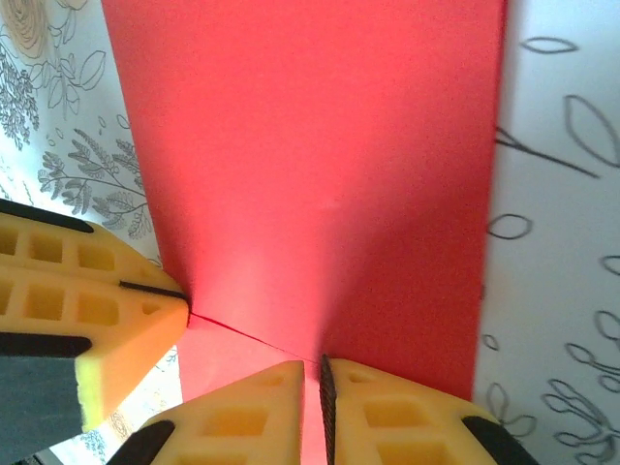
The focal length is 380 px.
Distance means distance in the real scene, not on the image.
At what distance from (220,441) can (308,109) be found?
0.06 m

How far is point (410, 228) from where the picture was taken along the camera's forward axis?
0.07 meters

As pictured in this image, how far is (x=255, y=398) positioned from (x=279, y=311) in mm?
30

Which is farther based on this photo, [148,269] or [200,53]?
[148,269]

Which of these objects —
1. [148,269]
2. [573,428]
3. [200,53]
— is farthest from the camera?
[148,269]

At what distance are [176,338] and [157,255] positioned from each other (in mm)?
28

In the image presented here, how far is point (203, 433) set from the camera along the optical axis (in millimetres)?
62

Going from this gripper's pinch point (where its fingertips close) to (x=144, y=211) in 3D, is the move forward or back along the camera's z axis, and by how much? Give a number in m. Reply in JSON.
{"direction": "forward", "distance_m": 0.030}

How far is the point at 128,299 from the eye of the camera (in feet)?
0.34

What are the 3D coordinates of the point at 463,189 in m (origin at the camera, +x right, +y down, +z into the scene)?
(0.025, -0.007, 0.063)

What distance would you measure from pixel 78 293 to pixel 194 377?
0.184ft

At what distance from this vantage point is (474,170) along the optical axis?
0.06 meters

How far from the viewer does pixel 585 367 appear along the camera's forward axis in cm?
5.9

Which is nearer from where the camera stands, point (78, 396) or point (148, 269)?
point (78, 396)

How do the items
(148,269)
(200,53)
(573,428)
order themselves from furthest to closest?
(148,269), (200,53), (573,428)

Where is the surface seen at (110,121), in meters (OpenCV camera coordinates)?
(-0.065, -0.036, 0.121)

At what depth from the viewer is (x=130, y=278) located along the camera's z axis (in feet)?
0.37

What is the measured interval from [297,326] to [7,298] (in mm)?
69

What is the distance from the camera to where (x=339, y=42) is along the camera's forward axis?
0.07m

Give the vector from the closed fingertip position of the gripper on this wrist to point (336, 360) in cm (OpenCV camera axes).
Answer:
(0.4, -0.6, -0.6)

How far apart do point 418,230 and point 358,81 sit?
1.15 inches

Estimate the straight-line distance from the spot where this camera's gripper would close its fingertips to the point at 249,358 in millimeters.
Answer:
28

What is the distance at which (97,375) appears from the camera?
0.09 m

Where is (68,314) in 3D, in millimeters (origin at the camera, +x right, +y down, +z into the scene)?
(-59, 20, 91)

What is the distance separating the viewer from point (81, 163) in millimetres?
141

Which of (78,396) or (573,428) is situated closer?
(573,428)

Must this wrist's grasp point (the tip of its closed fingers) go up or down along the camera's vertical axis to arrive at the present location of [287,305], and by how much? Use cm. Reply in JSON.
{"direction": "up", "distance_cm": 1.7}
